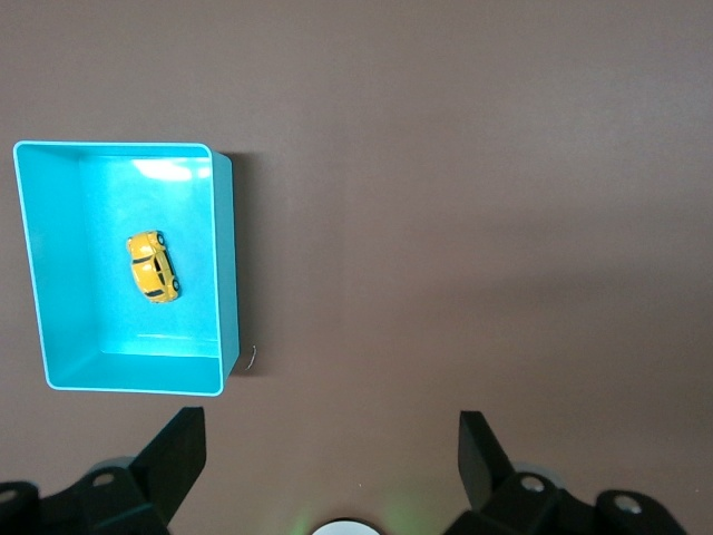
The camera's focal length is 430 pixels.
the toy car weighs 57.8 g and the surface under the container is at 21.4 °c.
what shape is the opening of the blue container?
it's roughly rectangular with rounded corners.
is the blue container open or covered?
open, no lid on it
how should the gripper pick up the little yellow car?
reach in from above and grip its sides gently
Please estimate how far the bin at 222,268 lies ahead of the gripper tips along its pointing axis.
393 millimetres along the approach axis.
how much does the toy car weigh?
57.8 g
how do i move the hand so it points straight at the bin at 222,268, left/right and up/down
Move 167 millimetres left and 33 millimetres up.
